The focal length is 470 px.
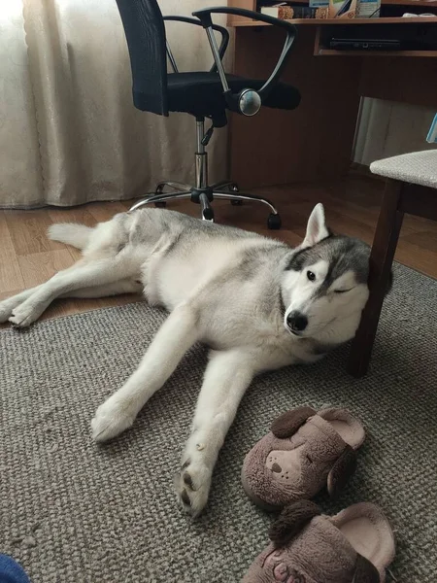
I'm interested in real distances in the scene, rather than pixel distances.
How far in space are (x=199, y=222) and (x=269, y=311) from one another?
67 cm

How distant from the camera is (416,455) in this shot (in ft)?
4.11

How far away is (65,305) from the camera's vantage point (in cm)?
191

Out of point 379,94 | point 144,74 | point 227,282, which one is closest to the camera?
point 227,282

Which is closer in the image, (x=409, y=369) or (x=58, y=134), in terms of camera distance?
(x=409, y=369)

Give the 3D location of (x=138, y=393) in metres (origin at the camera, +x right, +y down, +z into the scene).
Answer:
(-0.22, 0.28, 1.28)

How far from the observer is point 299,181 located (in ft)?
12.8

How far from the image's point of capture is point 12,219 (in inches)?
112

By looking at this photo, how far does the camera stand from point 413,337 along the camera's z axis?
5.86ft

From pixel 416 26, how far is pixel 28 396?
2821 millimetres

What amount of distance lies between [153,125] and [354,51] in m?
1.35

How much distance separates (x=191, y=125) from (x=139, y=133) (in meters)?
0.38

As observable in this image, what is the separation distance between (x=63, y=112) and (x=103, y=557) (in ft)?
8.56

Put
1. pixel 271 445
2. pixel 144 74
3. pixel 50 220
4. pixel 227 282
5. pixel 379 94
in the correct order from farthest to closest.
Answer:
pixel 379 94
pixel 50 220
pixel 144 74
pixel 227 282
pixel 271 445

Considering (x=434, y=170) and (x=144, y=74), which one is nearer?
(x=434, y=170)

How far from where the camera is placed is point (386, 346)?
5.66 ft

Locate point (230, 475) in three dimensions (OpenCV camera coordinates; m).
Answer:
(0.03, 0.46, 1.16)

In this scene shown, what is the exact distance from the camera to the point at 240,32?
317 cm

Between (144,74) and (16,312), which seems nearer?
(16,312)

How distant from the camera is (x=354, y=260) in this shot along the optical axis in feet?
4.57

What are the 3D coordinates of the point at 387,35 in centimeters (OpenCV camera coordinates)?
(100, -151, 275)

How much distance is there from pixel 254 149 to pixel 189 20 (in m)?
1.10

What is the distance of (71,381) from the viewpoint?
1.45 metres
